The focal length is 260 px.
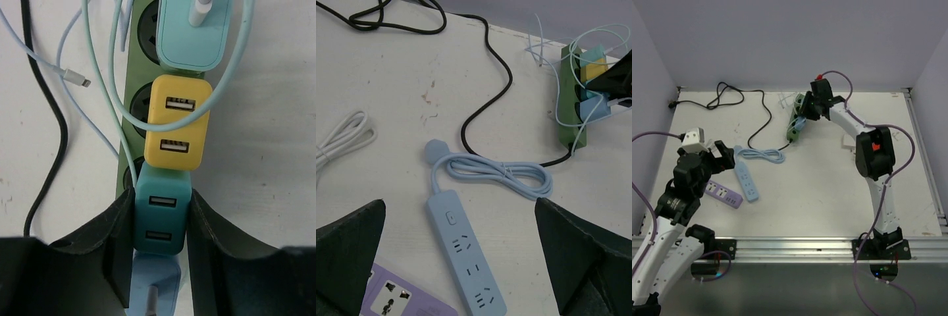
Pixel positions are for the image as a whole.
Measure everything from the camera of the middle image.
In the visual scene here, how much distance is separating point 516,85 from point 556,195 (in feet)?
0.748

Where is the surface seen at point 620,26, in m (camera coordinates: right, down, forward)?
(0.349, -0.313, 0.606)

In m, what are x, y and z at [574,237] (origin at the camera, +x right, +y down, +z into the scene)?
(0.037, 0.029, 0.094)

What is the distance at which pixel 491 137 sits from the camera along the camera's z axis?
1.460ft

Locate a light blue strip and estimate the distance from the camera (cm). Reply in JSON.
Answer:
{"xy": [465, 263], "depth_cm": 32.0}

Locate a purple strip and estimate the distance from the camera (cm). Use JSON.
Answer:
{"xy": [401, 306], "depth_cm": 28.2}

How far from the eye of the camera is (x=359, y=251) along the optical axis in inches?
4.44

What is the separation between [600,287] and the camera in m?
0.076

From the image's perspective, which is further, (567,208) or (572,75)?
(572,75)

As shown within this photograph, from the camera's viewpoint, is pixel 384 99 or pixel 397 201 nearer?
pixel 397 201

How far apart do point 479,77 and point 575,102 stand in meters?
0.183

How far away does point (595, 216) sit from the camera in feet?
1.441

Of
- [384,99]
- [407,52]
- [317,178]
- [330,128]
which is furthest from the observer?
[407,52]

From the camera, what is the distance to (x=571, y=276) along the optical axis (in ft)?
0.320

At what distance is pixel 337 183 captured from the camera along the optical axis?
0.345 m

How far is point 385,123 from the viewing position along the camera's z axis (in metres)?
0.401

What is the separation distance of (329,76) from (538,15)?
0.463 metres

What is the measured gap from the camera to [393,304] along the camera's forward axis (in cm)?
28.1

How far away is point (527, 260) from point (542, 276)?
31 millimetres
